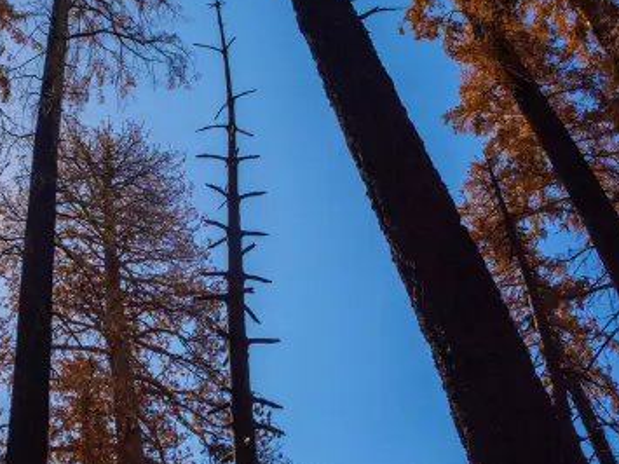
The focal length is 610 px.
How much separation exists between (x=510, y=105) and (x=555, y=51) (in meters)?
1.06

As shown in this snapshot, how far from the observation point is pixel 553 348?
38.0 feet

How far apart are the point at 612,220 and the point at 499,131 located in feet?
11.6

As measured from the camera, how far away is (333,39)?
3.88 m

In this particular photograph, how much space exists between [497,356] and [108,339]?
8.01 meters

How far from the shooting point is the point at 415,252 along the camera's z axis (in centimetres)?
303

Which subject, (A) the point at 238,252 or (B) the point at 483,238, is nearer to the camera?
(A) the point at 238,252

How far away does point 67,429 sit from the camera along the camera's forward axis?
9.57 m

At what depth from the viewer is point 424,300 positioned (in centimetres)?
294

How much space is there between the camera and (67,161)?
405 inches

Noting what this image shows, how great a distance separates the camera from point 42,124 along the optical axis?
636 cm

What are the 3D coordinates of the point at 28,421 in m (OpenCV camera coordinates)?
(-2.35, 1.60, 4.78)

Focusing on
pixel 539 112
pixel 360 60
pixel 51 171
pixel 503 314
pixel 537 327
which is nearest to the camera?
pixel 503 314

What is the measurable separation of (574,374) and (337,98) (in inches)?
364

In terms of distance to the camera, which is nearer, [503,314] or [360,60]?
[503,314]

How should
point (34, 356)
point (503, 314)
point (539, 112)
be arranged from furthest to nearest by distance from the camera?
point (539, 112)
point (34, 356)
point (503, 314)

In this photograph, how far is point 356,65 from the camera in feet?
12.3

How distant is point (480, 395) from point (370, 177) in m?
1.21

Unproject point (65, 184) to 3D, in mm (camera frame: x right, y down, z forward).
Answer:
(-4253, -832, 10031)

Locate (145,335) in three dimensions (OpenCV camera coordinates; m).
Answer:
(-2.74, 1.73, 9.84)

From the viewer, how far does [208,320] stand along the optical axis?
1053cm

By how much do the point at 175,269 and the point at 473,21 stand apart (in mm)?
6534
